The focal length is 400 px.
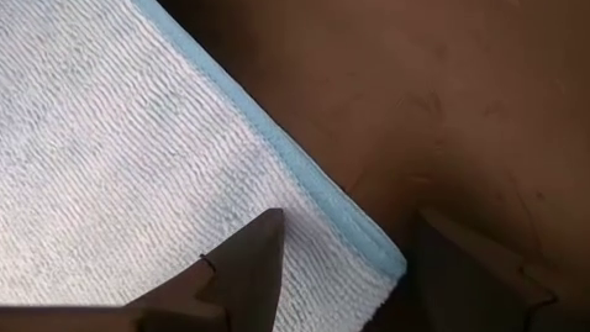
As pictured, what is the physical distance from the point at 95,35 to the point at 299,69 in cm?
7.2

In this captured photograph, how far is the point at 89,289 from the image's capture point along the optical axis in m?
0.13

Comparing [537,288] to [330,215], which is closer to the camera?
[537,288]

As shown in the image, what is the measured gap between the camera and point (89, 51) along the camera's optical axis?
0.13 m

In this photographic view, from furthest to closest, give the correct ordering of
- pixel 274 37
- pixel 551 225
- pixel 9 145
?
1. pixel 9 145
2. pixel 274 37
3. pixel 551 225

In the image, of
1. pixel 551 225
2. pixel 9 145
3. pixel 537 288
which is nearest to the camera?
pixel 537 288

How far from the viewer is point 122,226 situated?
4.92 inches

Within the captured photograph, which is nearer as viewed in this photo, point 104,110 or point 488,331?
point 488,331

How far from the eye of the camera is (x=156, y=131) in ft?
0.41

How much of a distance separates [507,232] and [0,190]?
159mm

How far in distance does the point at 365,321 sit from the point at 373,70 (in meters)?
0.07

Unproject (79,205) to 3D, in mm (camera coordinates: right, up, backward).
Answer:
(-69, -13, -130)

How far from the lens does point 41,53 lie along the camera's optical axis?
0.14m

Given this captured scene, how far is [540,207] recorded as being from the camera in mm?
95

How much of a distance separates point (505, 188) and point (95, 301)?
0.402 feet

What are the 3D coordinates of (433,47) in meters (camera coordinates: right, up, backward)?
(0.037, 0.032, -0.105)

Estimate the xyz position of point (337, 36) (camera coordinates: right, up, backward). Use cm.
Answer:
(1.2, 3.7, -11.2)

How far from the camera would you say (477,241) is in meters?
0.08

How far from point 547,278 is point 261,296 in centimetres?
5.1

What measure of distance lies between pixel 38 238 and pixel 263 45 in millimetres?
97

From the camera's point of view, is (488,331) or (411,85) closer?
(488,331)

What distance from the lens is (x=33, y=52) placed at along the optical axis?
5.48 inches

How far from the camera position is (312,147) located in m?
0.11
